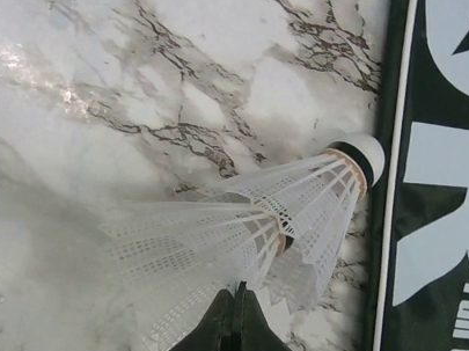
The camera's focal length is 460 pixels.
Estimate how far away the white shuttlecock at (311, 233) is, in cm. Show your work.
Actual span ≈ 5.2 cm
Edges: (286, 163), (328, 280)
Apparent span = √((328 − 286)² + (280 − 163)²) = 124 px
Distance from the camera = focal length × actual span / apparent span = 460 × 5.2 / 124 = 19.3 cm
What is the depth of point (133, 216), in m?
0.187
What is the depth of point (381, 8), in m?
0.206
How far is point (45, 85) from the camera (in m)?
0.168
